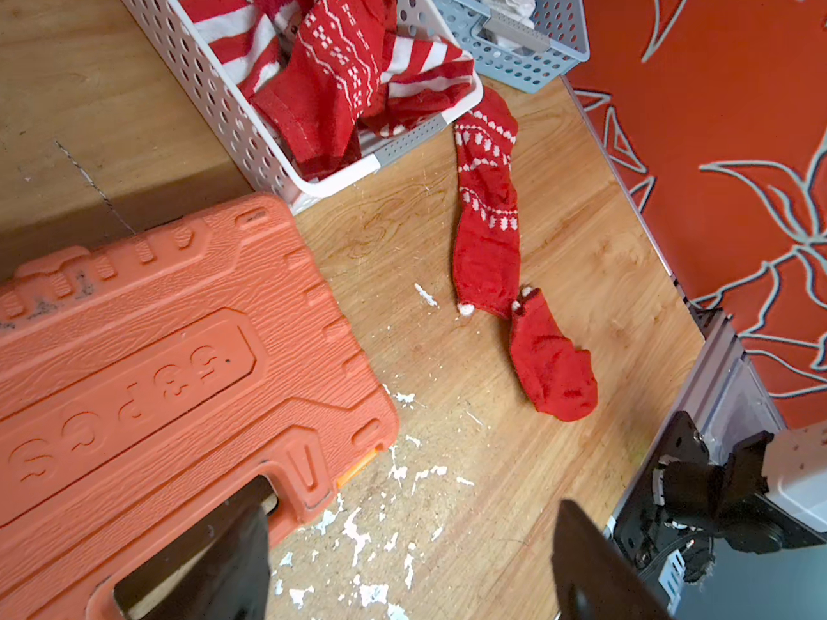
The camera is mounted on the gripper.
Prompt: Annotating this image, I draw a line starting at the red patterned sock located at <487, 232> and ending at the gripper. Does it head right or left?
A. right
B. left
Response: B. left

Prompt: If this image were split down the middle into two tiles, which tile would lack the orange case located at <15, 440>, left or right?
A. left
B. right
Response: B. right

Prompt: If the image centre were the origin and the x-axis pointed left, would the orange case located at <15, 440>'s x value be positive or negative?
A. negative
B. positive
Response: B. positive

